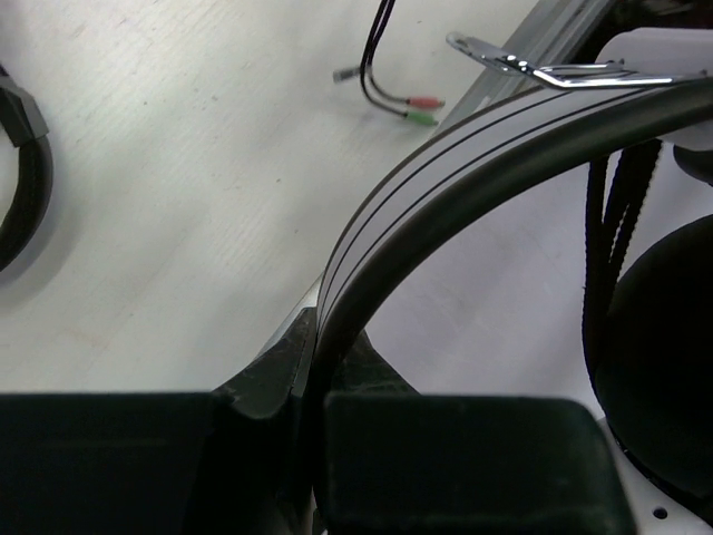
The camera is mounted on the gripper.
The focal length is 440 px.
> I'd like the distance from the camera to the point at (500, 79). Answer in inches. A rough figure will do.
14 in
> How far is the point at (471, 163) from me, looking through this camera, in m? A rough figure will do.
0.09 m
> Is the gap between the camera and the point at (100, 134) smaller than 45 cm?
Yes
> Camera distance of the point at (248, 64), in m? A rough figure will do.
0.28 m
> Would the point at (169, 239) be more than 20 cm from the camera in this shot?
Yes
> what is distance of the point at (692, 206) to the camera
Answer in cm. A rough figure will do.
49 cm
